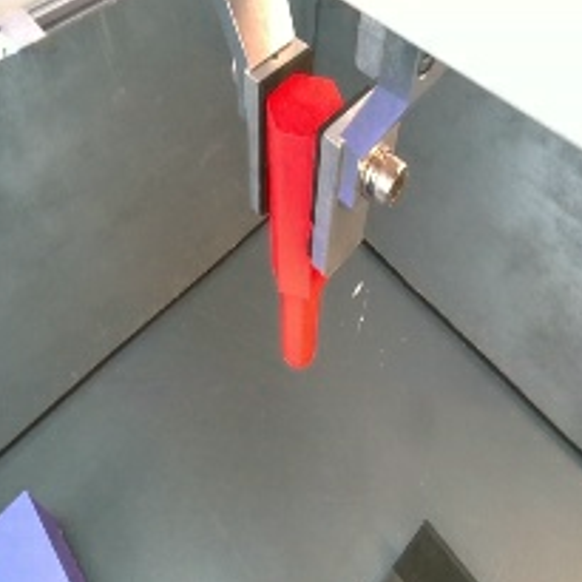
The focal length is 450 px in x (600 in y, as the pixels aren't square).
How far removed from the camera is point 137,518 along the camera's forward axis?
352 mm

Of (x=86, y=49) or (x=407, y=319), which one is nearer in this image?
(x=86, y=49)

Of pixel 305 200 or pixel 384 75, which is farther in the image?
pixel 305 200

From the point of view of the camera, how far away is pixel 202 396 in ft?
1.33

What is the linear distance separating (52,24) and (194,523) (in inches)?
27.25

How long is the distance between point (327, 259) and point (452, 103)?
34.0cm

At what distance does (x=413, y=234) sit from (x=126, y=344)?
0.976ft

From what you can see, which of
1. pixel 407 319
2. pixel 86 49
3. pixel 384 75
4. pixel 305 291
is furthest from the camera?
pixel 407 319

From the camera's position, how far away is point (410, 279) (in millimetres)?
461

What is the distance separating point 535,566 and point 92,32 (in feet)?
1.63

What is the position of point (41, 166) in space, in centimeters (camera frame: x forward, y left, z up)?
(37.3, 21.4, 8.0)

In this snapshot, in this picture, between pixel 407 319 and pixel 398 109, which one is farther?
pixel 407 319

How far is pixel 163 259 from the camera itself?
1.428 ft

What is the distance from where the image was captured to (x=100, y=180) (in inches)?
15.72

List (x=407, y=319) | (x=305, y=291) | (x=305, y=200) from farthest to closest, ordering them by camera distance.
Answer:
(x=407, y=319) > (x=305, y=291) > (x=305, y=200)

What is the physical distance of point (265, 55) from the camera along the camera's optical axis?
0.431ft

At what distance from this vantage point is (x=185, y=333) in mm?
434

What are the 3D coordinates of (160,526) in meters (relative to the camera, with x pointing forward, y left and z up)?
(0.350, 0.105, -0.143)

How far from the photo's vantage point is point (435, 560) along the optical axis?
0.32 m

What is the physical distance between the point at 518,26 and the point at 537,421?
40.3cm

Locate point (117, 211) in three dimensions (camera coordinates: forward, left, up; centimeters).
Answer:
(40.9, 16.1, 5.5)

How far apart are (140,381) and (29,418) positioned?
9.6cm

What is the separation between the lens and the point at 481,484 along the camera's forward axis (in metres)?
0.38
